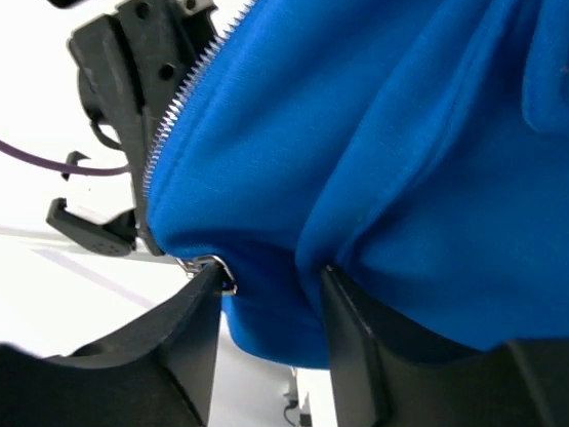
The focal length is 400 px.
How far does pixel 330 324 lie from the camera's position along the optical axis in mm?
121

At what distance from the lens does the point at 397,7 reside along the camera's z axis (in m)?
0.104

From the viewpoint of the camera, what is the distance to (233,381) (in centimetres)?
133.4

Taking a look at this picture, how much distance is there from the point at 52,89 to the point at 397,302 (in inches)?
34.78

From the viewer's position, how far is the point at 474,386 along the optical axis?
0.139 feet

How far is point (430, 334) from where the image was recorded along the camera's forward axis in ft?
0.272

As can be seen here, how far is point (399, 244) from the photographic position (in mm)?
141

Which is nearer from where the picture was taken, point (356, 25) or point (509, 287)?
point (356, 25)

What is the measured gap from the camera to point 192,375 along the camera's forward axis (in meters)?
0.090

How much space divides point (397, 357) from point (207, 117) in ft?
0.283

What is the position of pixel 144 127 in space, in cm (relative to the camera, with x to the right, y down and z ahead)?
(-6.1, -3.7, 17.5)

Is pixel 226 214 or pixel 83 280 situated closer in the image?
pixel 226 214

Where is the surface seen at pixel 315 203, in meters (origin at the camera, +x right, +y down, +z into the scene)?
(0.010, -0.003, 0.135)

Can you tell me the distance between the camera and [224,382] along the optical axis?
1.333m

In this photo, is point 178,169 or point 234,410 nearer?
point 178,169

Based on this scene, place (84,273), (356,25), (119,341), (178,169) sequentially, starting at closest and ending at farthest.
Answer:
1. (119,341)
2. (356,25)
3. (178,169)
4. (84,273)

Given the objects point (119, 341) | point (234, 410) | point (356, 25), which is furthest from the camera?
point (234, 410)

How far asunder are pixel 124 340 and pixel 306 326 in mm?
99

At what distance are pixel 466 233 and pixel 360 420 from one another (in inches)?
3.24

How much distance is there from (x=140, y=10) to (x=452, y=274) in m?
0.180

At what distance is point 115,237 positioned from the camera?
49.5 centimetres

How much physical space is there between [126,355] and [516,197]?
0.126m

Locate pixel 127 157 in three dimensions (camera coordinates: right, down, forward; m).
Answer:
(-0.067, -0.024, 0.172)
